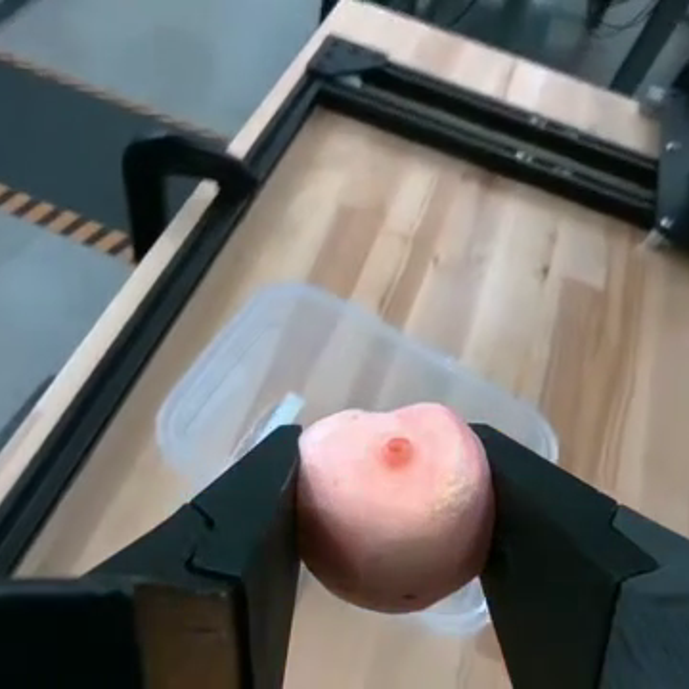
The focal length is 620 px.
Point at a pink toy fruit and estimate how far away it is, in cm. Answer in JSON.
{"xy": [395, 502], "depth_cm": 8.5}
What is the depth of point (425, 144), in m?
0.540
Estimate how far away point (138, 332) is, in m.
0.384
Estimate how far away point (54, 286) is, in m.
1.427
